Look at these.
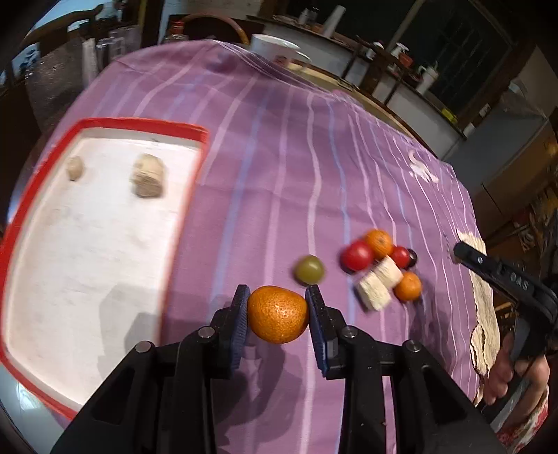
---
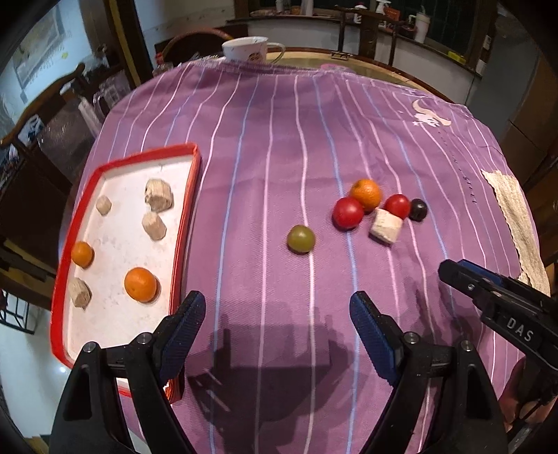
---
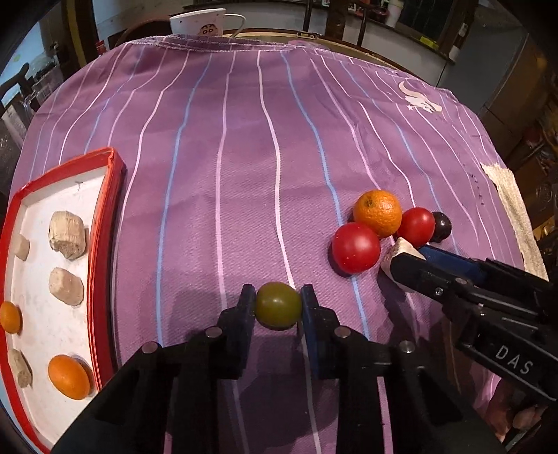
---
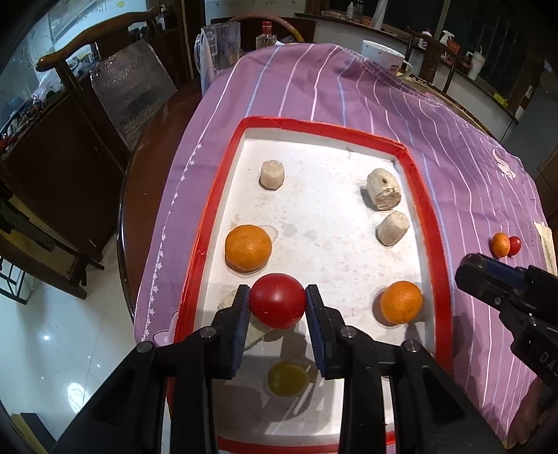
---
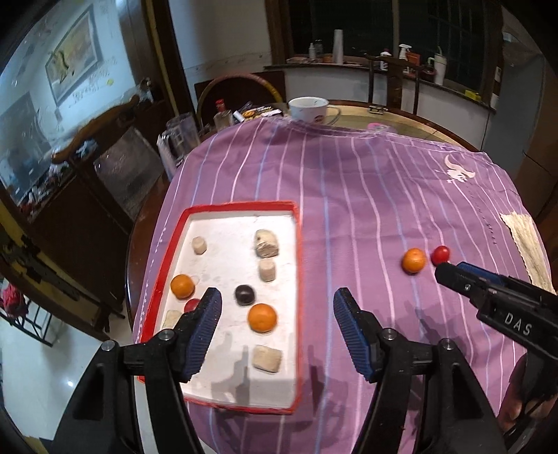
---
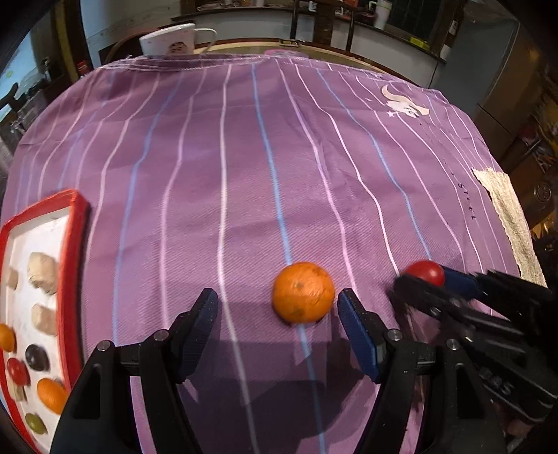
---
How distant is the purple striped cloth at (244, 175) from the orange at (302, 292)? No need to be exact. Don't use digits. One hundred eight millimetres.
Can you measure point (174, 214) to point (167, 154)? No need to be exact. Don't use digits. Seventy-seven millimetres.
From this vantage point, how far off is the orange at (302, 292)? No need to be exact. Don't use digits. One hundred ten millimetres.
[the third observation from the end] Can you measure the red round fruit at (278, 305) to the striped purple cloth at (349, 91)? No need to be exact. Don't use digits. Three hundred forty-six millimetres.
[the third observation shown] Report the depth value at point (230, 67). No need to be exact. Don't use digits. Two hundred fifty-four millimetres.
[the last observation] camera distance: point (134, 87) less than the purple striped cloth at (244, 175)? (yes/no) No.
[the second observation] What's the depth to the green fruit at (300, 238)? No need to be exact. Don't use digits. One hundred ninety-seven millimetres.
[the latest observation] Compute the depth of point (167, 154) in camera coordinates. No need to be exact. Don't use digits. One hundred eighty millimetres.
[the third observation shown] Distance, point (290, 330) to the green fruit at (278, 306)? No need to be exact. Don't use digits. Twenty-eight millimetres.
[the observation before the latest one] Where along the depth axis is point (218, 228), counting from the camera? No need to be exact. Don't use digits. Three hundred sixty millimetres.
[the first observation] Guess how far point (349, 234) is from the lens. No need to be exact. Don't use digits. Two hundred thirty-eight millimetres.
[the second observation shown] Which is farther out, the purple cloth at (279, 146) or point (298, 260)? The purple cloth at (279, 146).
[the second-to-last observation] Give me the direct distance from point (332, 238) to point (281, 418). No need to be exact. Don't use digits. Two hundred sixty-two millimetres.
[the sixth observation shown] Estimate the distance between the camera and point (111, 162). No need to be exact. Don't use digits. One hundred sixty-six millimetres.
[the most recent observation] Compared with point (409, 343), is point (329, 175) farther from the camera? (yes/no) Yes.
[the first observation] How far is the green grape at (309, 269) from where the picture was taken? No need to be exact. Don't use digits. One hundred eighty-one millimetres.
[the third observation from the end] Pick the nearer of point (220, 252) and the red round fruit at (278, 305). The red round fruit at (278, 305).
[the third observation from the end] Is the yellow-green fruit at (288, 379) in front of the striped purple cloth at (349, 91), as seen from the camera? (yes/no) Yes.
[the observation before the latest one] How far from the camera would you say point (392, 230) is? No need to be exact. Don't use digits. Three hundred twenty millimetres.
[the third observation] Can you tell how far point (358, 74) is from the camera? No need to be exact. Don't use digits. Two hundred ninety-three millimetres.
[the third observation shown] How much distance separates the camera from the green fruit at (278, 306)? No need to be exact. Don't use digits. One hundred five millimetres.
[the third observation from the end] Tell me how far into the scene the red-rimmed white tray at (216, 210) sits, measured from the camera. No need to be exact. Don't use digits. One hundred seventy-five millimetres.
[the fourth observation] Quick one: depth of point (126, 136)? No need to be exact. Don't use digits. Four hundred twelve millimetres.
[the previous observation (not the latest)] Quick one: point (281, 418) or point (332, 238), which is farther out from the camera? Point (332, 238).
